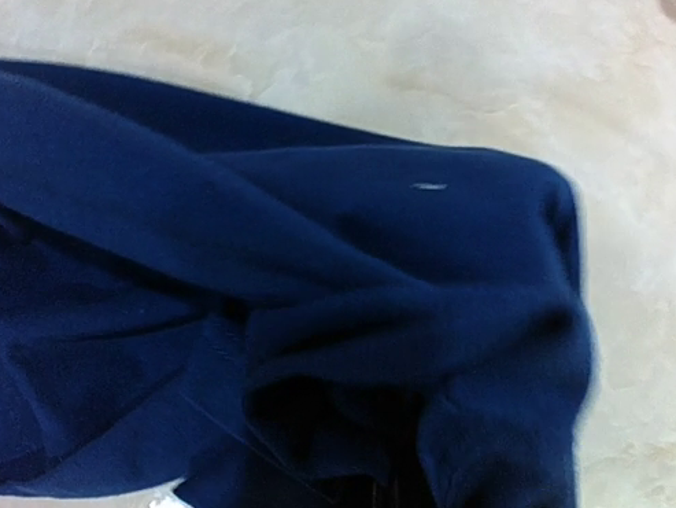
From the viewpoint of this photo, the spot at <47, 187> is 12 cm away.
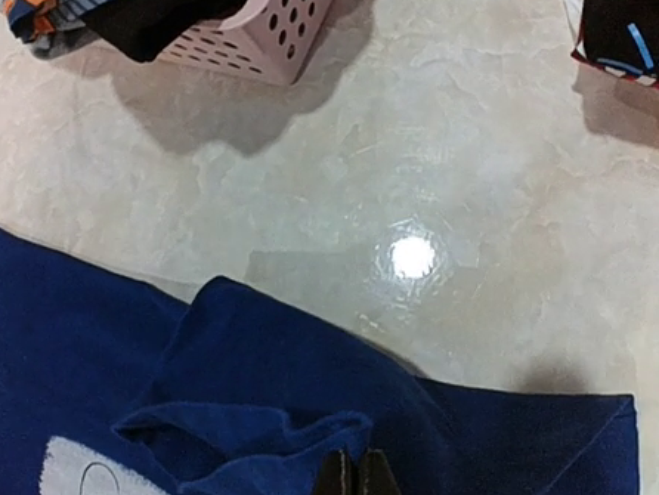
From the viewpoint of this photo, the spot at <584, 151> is 23 cm away.
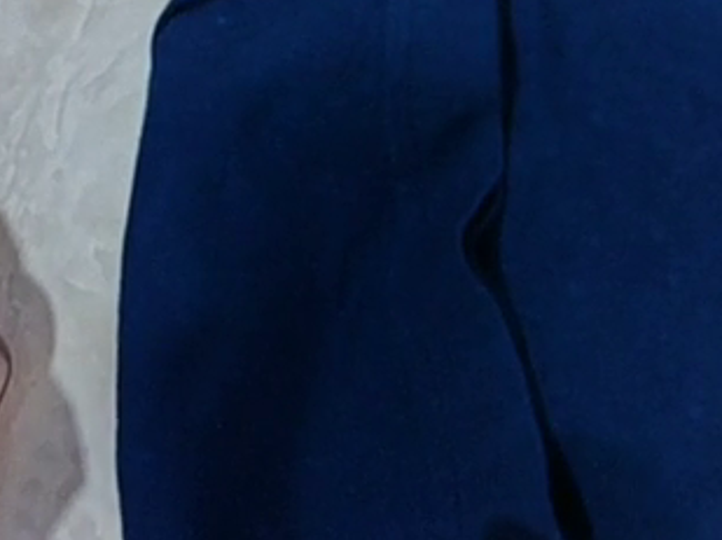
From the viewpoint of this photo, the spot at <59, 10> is 26 cm away.
